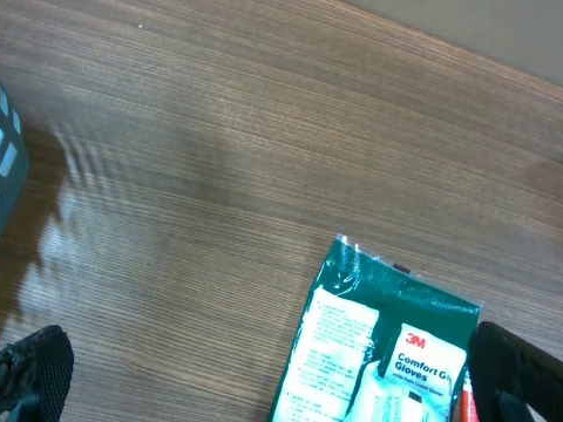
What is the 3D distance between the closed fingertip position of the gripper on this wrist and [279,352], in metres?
0.205

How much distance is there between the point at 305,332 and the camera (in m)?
0.285

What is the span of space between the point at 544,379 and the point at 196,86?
326mm

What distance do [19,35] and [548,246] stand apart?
0.512 m

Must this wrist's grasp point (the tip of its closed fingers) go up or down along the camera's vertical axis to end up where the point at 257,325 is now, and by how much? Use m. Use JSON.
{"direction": "down", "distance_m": 0.053}

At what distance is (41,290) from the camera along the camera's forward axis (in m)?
0.267

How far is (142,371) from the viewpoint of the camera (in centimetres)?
26.5

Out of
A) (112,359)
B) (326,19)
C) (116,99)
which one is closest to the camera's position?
(112,359)

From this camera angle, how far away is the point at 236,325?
0.286 meters

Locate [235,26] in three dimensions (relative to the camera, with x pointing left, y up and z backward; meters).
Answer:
(0.045, 0.177, -0.364)

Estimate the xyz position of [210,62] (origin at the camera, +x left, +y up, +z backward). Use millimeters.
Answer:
(65, 136, -347)

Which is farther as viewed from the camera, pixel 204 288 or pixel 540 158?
pixel 540 158

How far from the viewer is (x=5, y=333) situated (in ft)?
0.834

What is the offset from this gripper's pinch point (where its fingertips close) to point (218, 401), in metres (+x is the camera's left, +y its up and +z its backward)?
(0.041, -0.102, -0.174)

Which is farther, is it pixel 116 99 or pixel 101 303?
pixel 116 99

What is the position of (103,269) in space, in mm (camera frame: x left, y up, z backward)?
(133, -43, -279)

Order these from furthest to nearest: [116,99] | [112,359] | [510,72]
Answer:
1. [510,72]
2. [116,99]
3. [112,359]

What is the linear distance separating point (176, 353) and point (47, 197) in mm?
154

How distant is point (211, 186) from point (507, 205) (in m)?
0.277

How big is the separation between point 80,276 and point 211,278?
9.6 cm

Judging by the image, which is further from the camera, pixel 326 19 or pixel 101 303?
pixel 326 19

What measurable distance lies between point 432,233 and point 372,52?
0.628 ft

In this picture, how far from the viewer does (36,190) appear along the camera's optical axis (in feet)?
0.936

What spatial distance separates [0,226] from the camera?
10.31 inches

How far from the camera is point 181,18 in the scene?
35.5 centimetres

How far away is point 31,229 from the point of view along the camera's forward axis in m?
0.277

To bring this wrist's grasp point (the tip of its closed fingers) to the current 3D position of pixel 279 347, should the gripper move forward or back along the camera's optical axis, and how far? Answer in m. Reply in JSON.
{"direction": "forward", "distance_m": 0.193}
